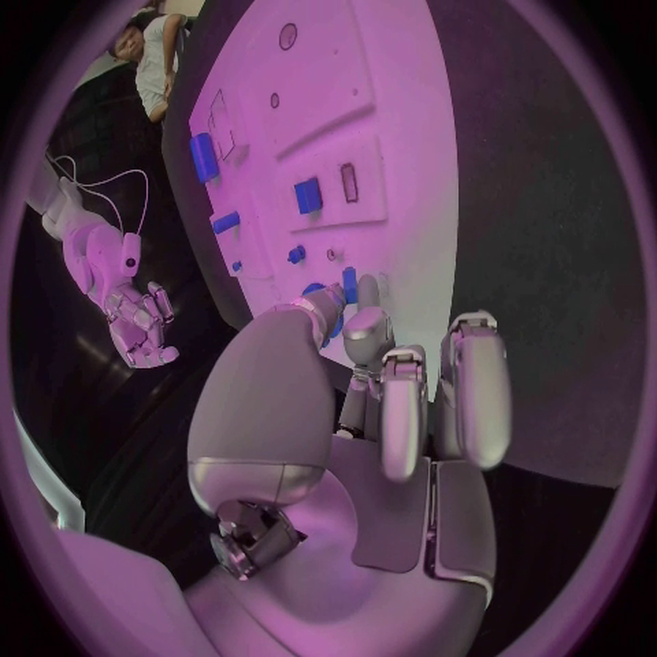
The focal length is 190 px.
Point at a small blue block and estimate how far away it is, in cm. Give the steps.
Pixel: (308, 197)
Opposite edges: (305, 181), (312, 210)
Apparent span = sqrt((312 - 305)^2 + (210 - 181)^2) = 30 px
True span: about 2.1 cm
Depth = focal length * true span / apparent span = 190 * 2.1 / 30 = 13.3 cm
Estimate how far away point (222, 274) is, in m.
0.435
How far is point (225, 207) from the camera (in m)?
0.244
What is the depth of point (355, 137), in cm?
11.0
